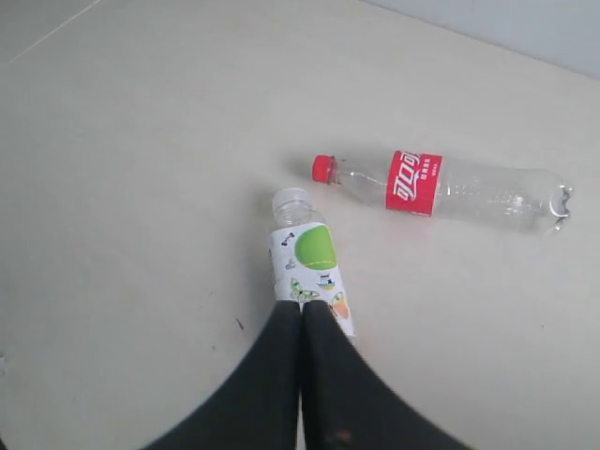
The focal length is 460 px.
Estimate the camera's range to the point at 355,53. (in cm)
64.7
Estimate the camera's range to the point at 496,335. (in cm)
41.0
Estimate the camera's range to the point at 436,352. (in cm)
40.9
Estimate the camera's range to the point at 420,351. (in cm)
41.2
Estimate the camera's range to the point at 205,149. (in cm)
59.2
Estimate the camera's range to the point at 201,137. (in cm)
60.6
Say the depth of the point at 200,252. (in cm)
50.6
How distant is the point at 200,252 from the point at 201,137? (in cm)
17.4
